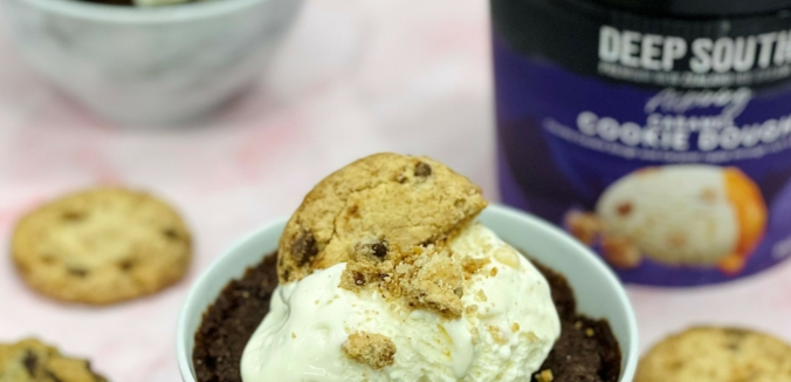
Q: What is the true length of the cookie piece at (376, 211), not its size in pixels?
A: 0.049 metres.
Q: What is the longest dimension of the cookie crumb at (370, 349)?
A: 0.011 metres.
